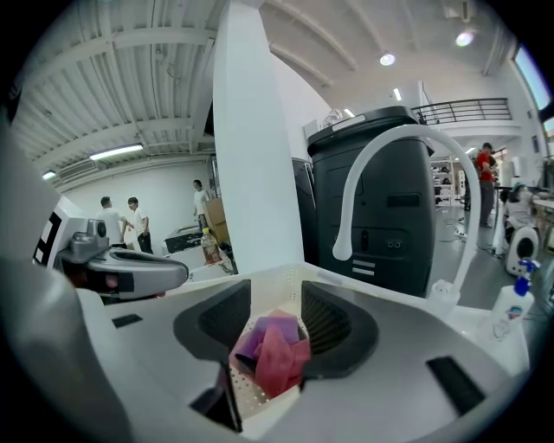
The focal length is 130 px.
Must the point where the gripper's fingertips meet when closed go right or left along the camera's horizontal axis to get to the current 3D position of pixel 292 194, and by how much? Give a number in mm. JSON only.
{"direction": "right", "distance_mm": 61}

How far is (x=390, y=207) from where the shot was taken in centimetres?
37.9

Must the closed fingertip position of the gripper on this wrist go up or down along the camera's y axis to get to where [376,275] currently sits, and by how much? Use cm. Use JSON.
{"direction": "down", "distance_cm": 18.3}

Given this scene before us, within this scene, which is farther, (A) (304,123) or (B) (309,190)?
(A) (304,123)

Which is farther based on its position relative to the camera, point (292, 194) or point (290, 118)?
point (290, 118)

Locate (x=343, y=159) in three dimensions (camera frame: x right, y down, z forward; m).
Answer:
(0.268, -0.244, 0.479)

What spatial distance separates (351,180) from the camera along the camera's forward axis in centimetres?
15.5

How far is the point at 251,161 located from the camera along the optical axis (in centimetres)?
38.9

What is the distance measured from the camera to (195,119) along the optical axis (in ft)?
5.732

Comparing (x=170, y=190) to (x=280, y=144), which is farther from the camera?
(x=170, y=190)

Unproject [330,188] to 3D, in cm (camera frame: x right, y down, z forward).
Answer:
(23.6, -13.8, 55.9)

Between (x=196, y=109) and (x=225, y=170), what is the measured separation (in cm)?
218.5

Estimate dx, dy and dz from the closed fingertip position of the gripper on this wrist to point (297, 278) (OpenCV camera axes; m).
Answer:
(0.063, 0.122, 0.255)

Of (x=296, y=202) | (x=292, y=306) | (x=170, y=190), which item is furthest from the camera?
(x=170, y=190)

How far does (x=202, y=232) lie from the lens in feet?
4.458

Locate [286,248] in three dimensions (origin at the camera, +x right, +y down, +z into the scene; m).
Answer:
(0.034, 0.115, 0.490)

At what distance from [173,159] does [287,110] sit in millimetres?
3082

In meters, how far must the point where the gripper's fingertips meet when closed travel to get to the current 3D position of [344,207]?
0.136

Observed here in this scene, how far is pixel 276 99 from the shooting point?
42.5 cm

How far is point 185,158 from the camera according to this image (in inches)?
113.95

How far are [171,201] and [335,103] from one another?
6784 millimetres

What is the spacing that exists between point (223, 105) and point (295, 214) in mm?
482

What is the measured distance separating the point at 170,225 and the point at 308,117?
12.974 feet

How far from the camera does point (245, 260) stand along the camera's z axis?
0.496 metres

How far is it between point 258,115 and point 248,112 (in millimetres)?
37

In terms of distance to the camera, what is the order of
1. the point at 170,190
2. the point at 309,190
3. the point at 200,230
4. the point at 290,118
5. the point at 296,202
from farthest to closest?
the point at 170,190 → the point at 290,118 → the point at 200,230 → the point at 309,190 → the point at 296,202

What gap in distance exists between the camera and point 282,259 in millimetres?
481
